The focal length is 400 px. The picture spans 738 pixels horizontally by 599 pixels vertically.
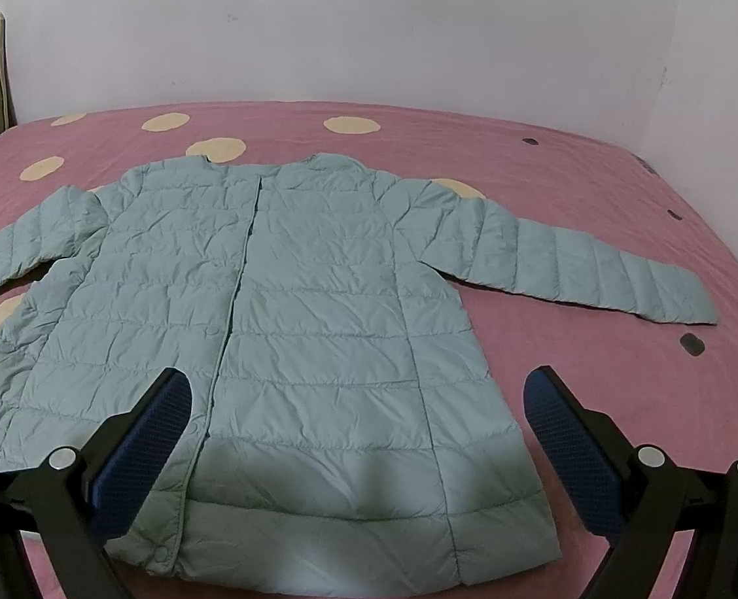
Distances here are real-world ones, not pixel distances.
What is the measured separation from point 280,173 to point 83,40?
72.3 cm

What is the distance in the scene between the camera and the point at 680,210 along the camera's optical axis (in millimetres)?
601

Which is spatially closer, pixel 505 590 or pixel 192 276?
pixel 505 590

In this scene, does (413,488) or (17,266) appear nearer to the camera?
(413,488)

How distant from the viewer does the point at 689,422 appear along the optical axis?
0.870ft

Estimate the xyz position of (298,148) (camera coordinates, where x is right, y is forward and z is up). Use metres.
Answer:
(-0.109, 0.595, 0.233)

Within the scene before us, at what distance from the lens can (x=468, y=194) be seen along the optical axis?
529mm

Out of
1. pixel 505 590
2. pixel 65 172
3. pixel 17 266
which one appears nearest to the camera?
pixel 505 590

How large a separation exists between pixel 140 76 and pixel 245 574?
3.169 ft

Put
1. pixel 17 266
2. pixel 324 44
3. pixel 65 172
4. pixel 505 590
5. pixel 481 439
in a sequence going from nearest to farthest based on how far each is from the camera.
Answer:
pixel 505 590 < pixel 481 439 < pixel 17 266 < pixel 65 172 < pixel 324 44

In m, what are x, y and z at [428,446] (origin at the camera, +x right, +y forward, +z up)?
(0.037, 0.245, -0.093)

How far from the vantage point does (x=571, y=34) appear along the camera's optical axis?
64.4 cm

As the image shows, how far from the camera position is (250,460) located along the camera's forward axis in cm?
22.3

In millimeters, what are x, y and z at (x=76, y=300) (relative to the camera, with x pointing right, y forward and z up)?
(-261, 296, -7)

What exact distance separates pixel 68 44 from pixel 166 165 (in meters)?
0.63

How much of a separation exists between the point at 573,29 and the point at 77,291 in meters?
0.95

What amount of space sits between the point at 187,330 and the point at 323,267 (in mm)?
135

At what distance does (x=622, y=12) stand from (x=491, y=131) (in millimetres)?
438

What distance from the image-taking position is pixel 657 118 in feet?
2.36

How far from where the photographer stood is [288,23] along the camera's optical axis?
2.186 feet

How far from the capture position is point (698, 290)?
15.65 inches

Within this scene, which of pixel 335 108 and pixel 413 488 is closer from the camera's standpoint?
pixel 413 488

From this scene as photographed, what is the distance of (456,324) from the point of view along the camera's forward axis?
0.33 meters
